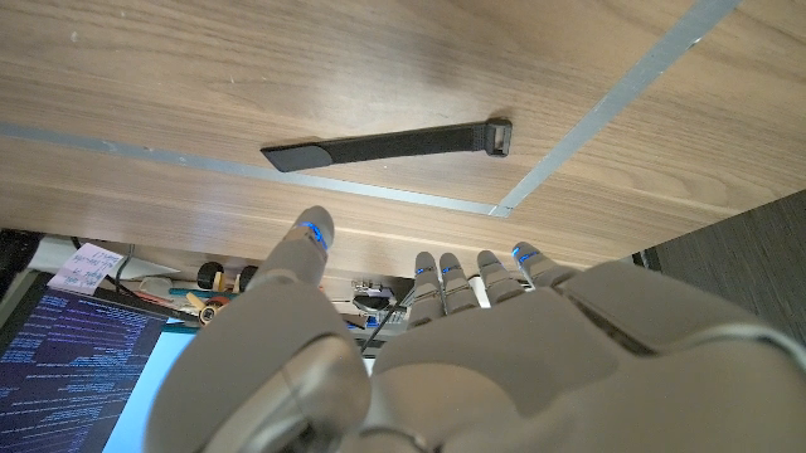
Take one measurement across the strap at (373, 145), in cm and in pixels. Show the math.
Real span ~ 19.4 cm
Edge pixels: (264, 154), (510, 136)
Span in pixels = sqrt((510 - 264)**2 + (154 - 136)**2) = 247 px
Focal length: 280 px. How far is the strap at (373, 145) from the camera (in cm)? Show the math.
Distance from the camera = focal length * real span / span in pixels = 280 * 19.4 / 247 = 22.0 cm
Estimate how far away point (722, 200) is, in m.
0.258
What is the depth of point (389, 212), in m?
0.316
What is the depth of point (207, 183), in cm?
28.7
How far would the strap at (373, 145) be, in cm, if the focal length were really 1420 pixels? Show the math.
Distance from the camera = focal length * real span / span in pixels = 1420 * 19.4 / 247 = 111.5 cm
